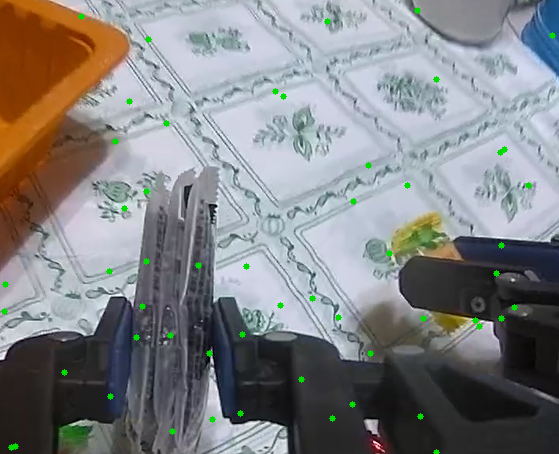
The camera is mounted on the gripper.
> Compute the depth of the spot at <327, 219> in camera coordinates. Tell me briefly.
The distance between the lens and the spot at <327, 219> is 29.4 cm.
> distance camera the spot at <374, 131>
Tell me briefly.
Looking through the camera, the spot at <374, 131> is about 34.1 cm away.
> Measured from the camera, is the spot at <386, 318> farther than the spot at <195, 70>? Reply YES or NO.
NO.
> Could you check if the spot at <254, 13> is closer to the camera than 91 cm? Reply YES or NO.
YES.
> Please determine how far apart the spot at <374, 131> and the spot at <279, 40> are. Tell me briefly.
Between the spot at <374, 131> and the spot at <279, 40>, the distance is 9.2 cm.
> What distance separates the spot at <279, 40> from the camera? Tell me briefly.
The z-distance from the camera to the spot at <279, 40> is 37.2 cm.
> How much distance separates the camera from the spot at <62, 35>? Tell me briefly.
In camera coordinates, the spot at <62, 35> has a depth of 24.1 cm.
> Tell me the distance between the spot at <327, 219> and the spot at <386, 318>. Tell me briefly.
Between the spot at <327, 219> and the spot at <386, 318>, the distance is 5.9 cm.
